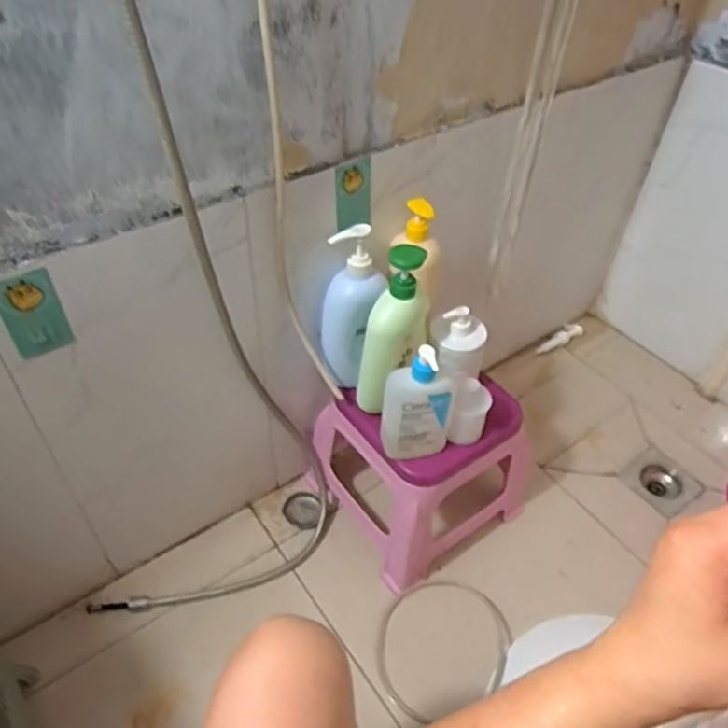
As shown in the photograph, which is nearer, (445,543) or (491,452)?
(491,452)

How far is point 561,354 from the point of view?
59.47 inches

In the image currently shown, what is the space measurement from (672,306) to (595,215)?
1.073 feet

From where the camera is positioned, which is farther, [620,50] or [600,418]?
[600,418]

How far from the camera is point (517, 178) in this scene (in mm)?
997

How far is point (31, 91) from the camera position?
1.803ft

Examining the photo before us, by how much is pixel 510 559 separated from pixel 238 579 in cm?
47.4

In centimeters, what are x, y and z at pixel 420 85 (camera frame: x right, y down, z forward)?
(7.4, -36.6, 81.7)

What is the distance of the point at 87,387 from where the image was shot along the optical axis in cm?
76.9

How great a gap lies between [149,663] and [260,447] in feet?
1.22

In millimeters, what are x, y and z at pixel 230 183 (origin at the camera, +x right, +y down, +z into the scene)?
(-160, -216, 742)

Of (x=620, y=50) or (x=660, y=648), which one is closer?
(x=660, y=648)

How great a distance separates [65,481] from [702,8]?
1.31m

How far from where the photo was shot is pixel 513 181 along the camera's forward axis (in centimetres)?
100.2

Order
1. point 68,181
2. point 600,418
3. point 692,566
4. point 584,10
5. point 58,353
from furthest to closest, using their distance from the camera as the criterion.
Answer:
point 600,418, point 584,10, point 58,353, point 68,181, point 692,566

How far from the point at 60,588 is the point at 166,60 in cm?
78.1

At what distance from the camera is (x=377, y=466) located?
1.13 m

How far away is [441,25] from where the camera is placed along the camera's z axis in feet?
2.56

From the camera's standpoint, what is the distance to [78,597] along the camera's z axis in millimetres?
993

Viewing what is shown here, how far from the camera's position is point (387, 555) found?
1039mm

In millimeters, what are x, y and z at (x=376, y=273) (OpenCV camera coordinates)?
(18, -130, 887)

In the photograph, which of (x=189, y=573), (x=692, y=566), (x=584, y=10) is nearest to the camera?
(x=692, y=566)

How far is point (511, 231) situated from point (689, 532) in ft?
2.72
